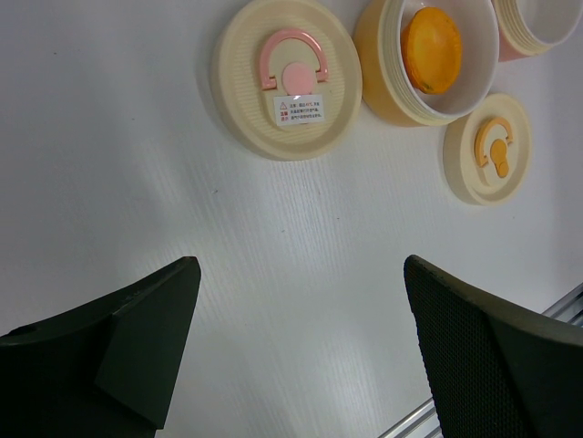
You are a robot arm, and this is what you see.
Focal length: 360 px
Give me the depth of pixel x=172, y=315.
0.120 meters.

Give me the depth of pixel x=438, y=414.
0.114 meters.

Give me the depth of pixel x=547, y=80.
0.411 meters.

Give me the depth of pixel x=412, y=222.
0.346 meters.

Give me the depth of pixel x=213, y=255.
0.261 meters.

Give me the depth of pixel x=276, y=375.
0.300 meters.

